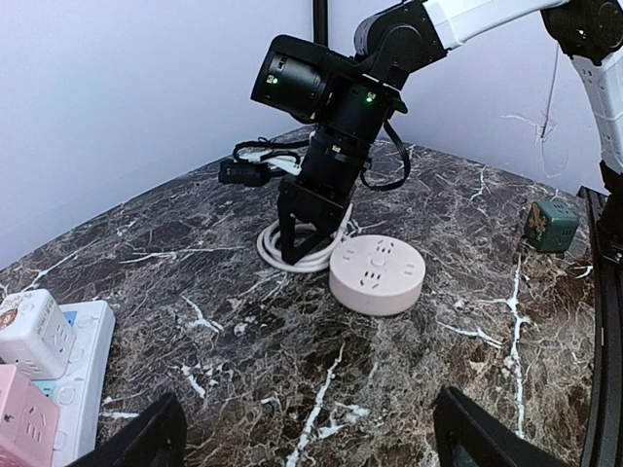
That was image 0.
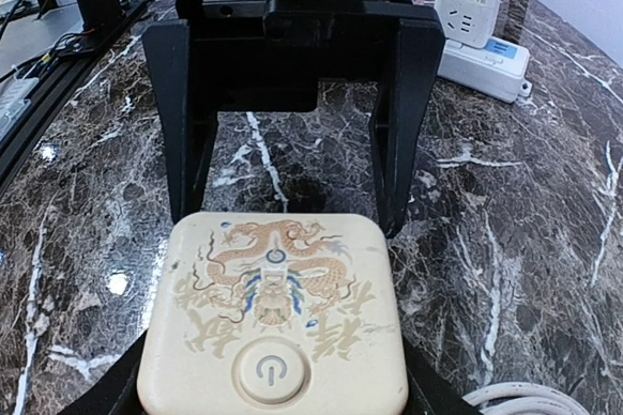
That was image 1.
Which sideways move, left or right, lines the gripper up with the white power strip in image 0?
left
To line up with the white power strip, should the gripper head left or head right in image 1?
right
